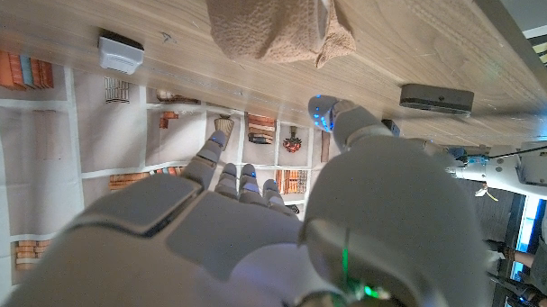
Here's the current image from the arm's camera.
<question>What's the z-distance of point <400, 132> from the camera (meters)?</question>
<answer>0.692 meters.</answer>
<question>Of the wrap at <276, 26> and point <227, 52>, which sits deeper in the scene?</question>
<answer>Point <227, 52>.</answer>
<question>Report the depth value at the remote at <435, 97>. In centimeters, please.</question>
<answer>29.1 centimeters.</answer>
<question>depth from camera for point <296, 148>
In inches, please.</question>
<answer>37.6 inches.</answer>
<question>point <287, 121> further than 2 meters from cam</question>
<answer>No.</answer>
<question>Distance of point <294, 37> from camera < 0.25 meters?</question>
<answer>Yes.</answer>
